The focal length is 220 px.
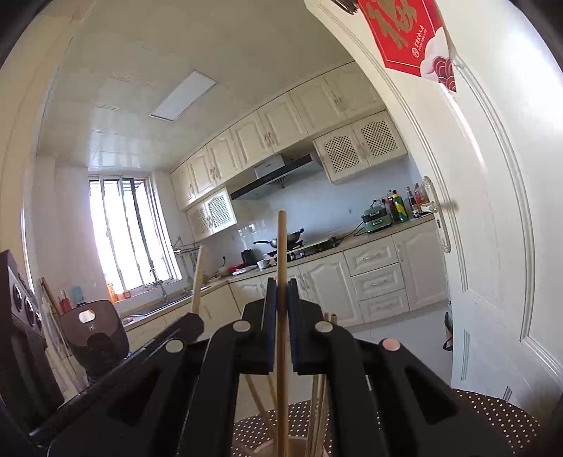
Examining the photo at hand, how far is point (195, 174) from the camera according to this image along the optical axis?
7.716 feet

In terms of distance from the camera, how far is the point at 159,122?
157.7cm

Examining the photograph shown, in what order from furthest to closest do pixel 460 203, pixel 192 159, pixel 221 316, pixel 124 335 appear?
pixel 192 159
pixel 221 316
pixel 124 335
pixel 460 203

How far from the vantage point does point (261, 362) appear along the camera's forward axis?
0.07 meters

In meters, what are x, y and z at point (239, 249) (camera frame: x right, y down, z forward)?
(-0.517, 0.243, 2.650)

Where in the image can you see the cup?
[299,444]

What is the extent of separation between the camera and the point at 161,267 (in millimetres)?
2191

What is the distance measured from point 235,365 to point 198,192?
8.317 feet

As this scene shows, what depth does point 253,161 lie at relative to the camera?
2.02 meters

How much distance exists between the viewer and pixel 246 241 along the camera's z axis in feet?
8.53

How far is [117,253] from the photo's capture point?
174.5cm

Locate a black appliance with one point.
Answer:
(98, 338)

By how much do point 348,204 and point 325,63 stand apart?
4.612ft

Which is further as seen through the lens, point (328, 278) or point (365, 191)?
point (365, 191)

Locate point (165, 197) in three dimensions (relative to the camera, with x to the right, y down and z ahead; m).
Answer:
(-1.428, -0.396, 2.409)

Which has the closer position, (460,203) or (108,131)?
(460,203)

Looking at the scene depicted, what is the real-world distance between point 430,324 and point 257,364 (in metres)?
1.71

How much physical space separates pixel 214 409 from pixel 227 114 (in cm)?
226.4

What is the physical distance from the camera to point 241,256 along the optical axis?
2.53 meters
